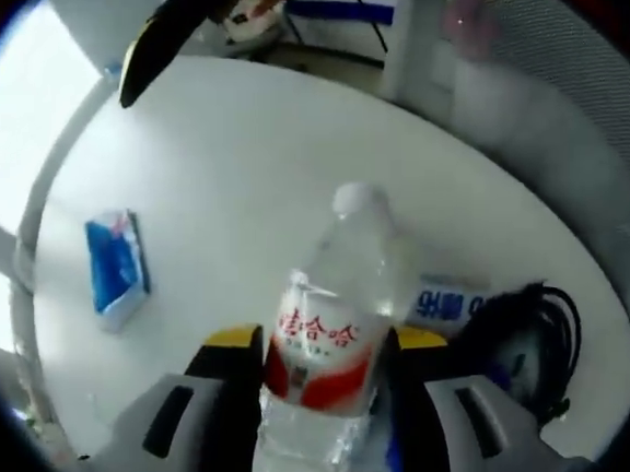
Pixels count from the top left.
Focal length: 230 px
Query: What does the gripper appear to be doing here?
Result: It seems to be grasping a plastic bottle, perhaps to pick it up or put it down.
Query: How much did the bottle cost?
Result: Can't tell from the photo.
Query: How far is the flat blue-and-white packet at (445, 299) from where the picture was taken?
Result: 11.4 cm
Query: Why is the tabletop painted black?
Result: The tabletop is actually white, not black.
